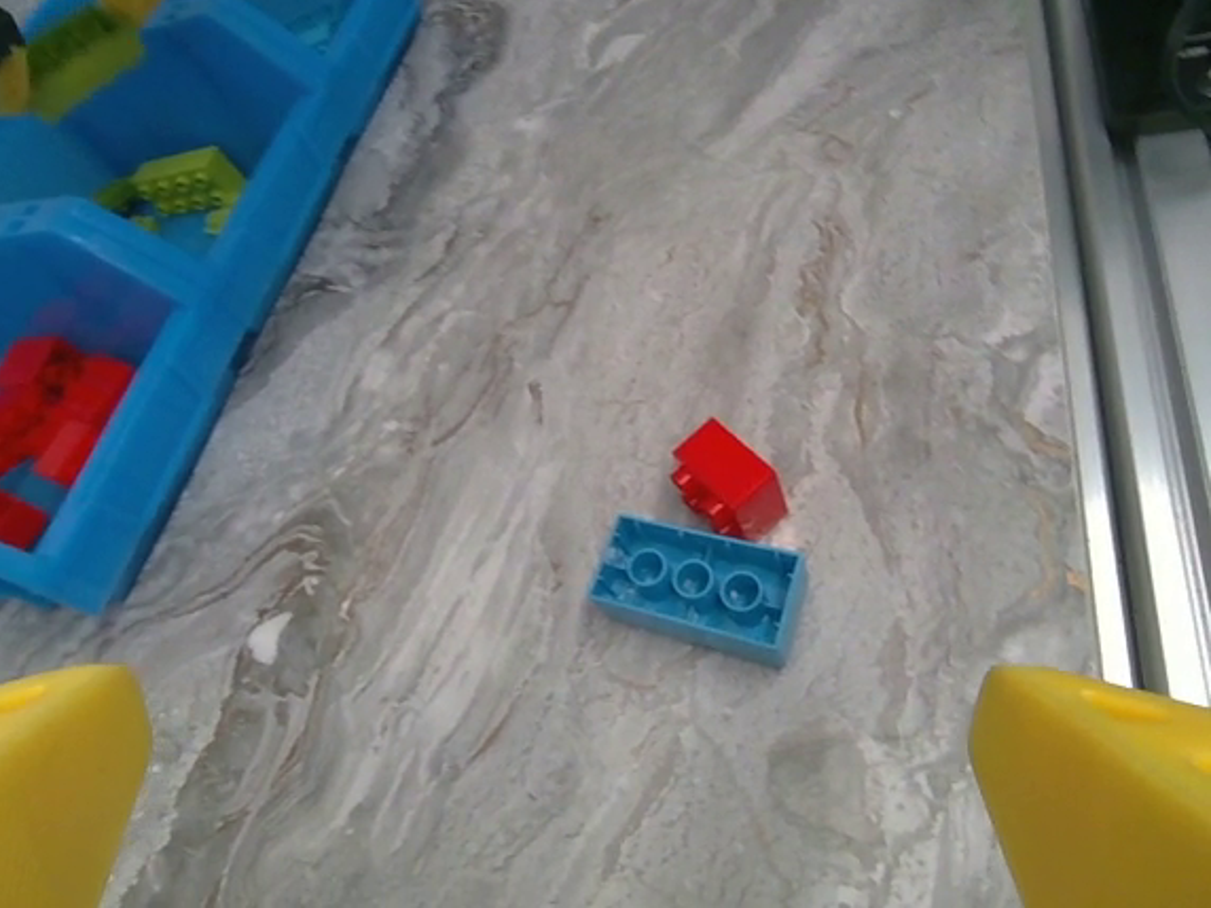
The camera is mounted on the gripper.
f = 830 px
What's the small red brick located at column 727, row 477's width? 3 centimeters
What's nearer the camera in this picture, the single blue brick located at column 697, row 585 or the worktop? the single blue brick
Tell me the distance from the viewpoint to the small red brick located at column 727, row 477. 27 centimeters
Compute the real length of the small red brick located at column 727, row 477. 4 centimeters
